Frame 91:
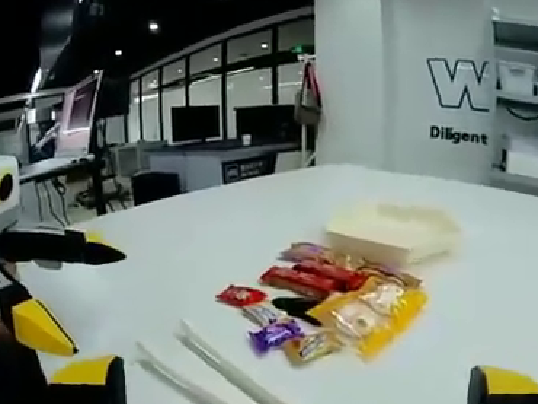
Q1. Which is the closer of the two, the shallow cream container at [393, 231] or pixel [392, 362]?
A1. The closer one is pixel [392, 362].

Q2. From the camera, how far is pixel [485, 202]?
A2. Pixel [485, 202] sits about 69.6 cm away.

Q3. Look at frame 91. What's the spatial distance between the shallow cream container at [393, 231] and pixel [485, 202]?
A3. About 45.4 cm apart.

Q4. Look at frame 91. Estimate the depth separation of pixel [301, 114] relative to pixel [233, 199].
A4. 202.8 cm behind.

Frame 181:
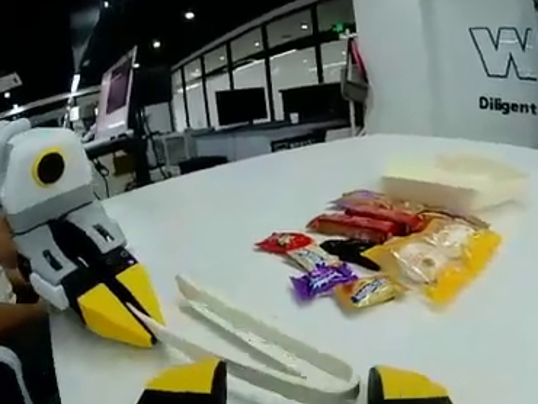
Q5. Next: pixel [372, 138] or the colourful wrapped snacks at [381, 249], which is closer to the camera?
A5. The colourful wrapped snacks at [381, 249] is closest.

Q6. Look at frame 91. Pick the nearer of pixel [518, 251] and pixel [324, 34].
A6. Closer: pixel [518, 251]

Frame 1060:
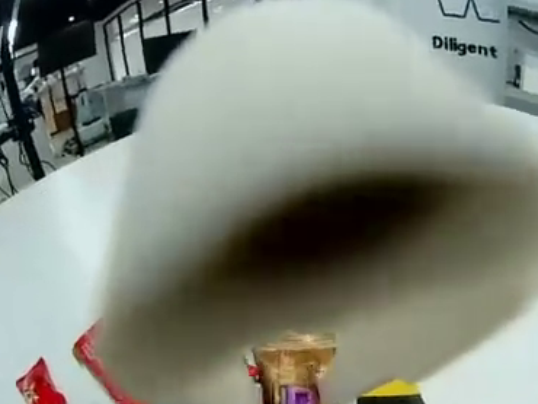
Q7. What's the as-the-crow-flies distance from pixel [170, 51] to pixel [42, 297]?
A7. Roughly 289.3 cm in a straight line.

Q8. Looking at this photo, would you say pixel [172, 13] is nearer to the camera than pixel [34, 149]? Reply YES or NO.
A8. NO

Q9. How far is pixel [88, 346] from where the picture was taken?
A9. The camera is 14.7 cm from pixel [88, 346].

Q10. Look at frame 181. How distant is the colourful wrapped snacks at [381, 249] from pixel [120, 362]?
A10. roughly 19.2 cm

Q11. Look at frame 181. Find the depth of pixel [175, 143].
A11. Maybe 439.6 cm.

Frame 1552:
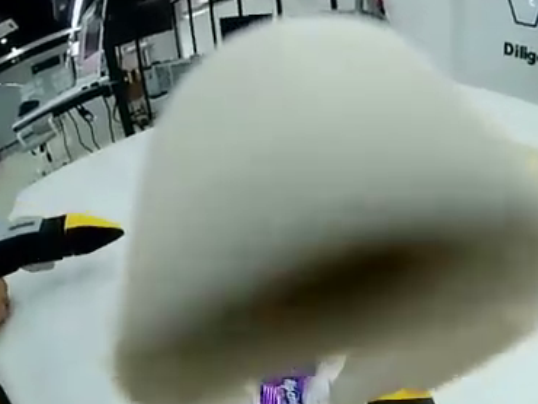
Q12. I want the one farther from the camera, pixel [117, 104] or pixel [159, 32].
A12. Pixel [159, 32] is deeper.

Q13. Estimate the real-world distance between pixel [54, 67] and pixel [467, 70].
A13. Approximately 572.8 cm.

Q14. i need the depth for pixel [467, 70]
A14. Looks like 196.2 cm.

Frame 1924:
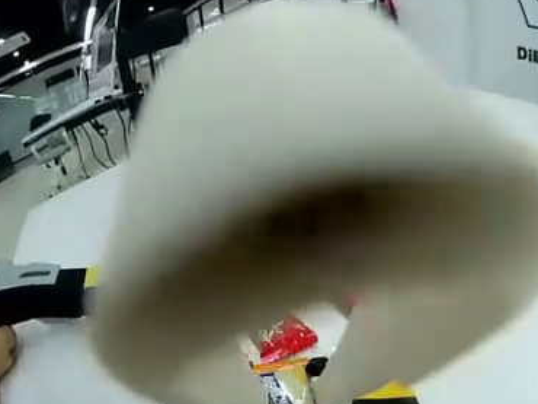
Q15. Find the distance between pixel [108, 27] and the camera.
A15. Roughly 59.7 cm from the viewpoint.

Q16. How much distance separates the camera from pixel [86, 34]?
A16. 393.2 cm, roughly.

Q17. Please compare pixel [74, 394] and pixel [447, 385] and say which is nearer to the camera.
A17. Pixel [447, 385] is nearer the lens.

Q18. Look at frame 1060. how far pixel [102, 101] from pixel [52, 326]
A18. My estimate is 440.4 cm.

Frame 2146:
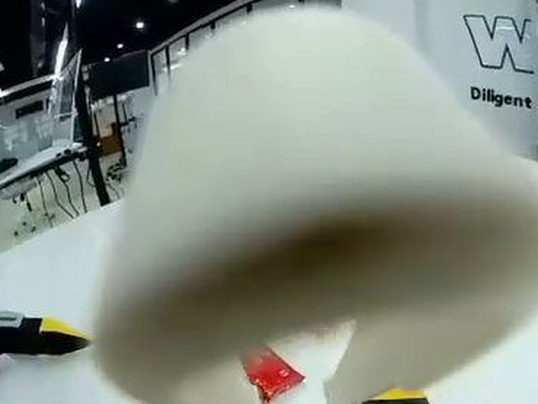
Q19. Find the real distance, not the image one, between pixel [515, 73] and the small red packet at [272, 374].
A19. Straight line: 262.3 cm.

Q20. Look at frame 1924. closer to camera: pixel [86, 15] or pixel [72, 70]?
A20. Pixel [86, 15] is closer.

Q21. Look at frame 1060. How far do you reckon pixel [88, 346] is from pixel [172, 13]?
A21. I get 500.8 cm.

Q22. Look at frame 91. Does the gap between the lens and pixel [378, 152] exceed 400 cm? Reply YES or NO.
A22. NO

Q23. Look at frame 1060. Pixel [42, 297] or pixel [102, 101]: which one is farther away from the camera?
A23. Pixel [102, 101], it's more distant.

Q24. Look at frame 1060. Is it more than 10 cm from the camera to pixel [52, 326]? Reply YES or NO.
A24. YES

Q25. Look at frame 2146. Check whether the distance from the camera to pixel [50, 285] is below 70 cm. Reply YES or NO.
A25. YES

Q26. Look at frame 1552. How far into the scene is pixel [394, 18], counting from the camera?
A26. I'd say 204.5 cm.

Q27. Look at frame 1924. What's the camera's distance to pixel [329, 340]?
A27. Roughly 14.9 cm.

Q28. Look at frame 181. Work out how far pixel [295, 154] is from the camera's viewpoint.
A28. I'd estimate 83.5 cm.

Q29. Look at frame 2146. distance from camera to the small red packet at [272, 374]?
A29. Roughly 17.7 cm from the viewpoint.

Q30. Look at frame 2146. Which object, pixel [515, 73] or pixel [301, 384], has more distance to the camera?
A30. Pixel [515, 73], it's more distant.

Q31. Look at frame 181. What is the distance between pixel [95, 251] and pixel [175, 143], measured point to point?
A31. Best guess: 449.0 cm.

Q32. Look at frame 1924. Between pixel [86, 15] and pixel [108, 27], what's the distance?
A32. It's about 477.9 cm.

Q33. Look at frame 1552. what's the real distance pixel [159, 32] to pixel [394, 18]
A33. My estimate is 194.2 cm.

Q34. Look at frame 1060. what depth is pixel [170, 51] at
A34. Approximately 256.0 cm.

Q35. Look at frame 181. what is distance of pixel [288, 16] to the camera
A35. Close to 376.9 cm.

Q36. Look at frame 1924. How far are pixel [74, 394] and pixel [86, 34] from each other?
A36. Straight line: 566.7 cm.

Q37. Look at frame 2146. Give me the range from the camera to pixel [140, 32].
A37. It's about 445.6 cm away.

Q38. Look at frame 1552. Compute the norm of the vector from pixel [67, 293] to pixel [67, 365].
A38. My estimate is 7.3 cm.

